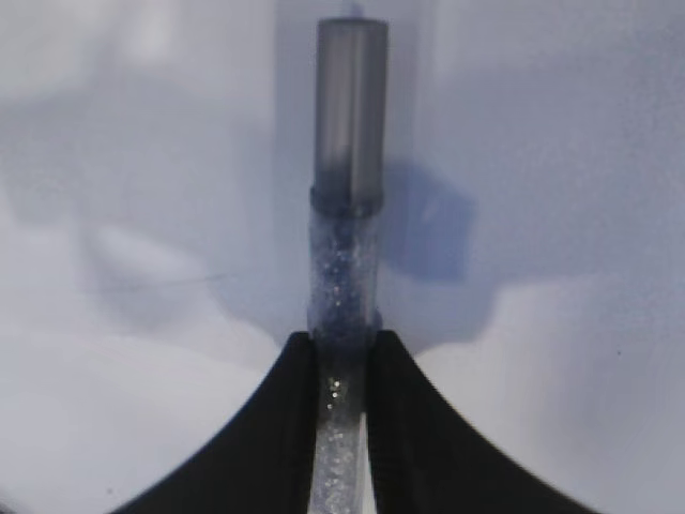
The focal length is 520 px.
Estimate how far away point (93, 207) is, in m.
0.117
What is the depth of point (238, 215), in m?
0.114
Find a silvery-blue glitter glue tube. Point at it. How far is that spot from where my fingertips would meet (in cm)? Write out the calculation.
Where the fingertips would meet: at (339, 347), depth ≈ 12.1 cm
Silvery-blue glitter glue tube: at (345, 269), depth ≈ 10.4 cm
Ahead = object depth - fingertip depth = 10.4 - 12.1 = -1.7 cm
Right of the fingertips ≈ 0.1 cm
Down from the fingertips ≈ -1.9 cm
Distance = sqrt(ahead^2 + right^2 + down^2) = sqrt((-1.7)^2 + 0.1^2 + (-1.9)^2) = 2.6 cm
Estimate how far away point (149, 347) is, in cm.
13.4
